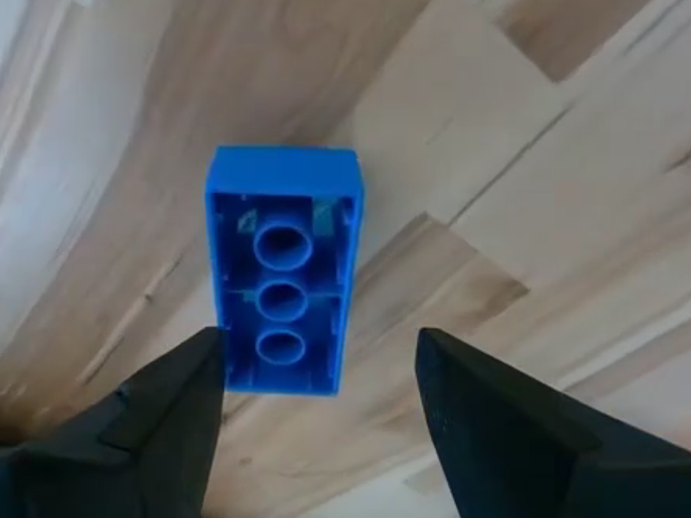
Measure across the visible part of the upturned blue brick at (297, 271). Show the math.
Physical size ≈ 3.2 cm
Endpoints: (210, 271), (354, 271)
Size in the image = 354 - 210 = 144 px
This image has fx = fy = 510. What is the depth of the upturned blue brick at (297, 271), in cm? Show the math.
Distance = focal length * physical size / size in the image = 510 * 3.2 / 144 = 11.3 cm
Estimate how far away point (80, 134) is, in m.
0.12
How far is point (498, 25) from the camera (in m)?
0.10
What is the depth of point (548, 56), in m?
0.11
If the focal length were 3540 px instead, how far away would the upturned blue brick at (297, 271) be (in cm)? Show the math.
Distance = focal length * physical size / size in the image = 3540 * 3.2 / 144 = 78.7 cm
